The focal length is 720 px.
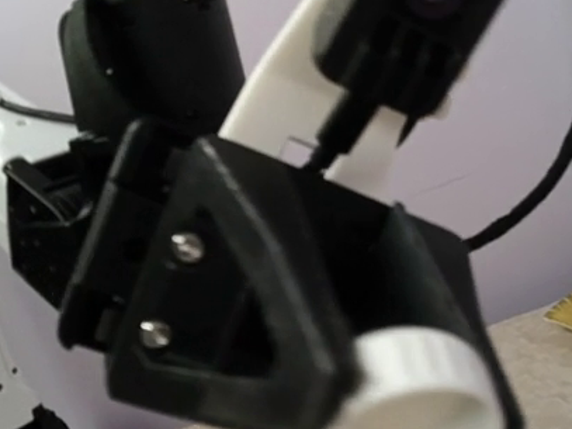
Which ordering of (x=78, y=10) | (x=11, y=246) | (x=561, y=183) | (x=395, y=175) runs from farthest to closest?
(x=561, y=183) > (x=395, y=175) > (x=11, y=246) > (x=78, y=10)

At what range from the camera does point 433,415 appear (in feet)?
0.354

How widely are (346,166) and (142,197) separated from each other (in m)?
0.056

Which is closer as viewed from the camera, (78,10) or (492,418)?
(492,418)

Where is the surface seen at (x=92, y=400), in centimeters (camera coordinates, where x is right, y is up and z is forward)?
(-22.3, -21.2, 79.1)

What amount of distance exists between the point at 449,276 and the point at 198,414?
2.42 inches

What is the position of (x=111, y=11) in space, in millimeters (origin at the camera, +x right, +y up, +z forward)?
(-59, 69, 236)

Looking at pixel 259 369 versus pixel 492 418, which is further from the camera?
pixel 259 369

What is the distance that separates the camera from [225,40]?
0.251 metres

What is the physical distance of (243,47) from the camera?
0.768 metres

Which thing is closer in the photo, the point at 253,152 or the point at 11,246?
the point at 253,152

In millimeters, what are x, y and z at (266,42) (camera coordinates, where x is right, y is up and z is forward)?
(-21, 187, 774)

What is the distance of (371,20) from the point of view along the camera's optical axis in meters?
0.166

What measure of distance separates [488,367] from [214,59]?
0.522 feet

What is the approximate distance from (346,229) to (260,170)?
3.5 cm

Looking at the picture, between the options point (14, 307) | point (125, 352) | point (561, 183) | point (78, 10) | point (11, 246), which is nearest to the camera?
point (125, 352)

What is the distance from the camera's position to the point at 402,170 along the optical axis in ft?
2.777

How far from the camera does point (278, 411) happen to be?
0.363 ft

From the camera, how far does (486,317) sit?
3.015 feet

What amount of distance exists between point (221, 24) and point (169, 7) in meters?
0.022

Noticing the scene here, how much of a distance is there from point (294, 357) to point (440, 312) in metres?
0.044

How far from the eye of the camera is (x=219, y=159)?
0.492 ft

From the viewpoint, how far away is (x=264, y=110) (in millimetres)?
193
